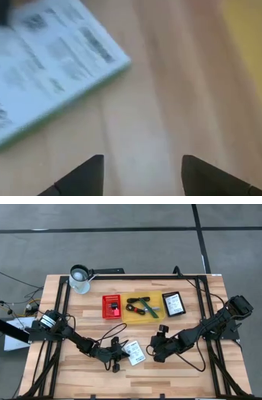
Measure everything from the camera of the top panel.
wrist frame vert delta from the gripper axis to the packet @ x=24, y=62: 3.3 cm up
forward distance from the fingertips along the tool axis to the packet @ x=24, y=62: 8.8 cm
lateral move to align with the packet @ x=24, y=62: 8.1 cm left
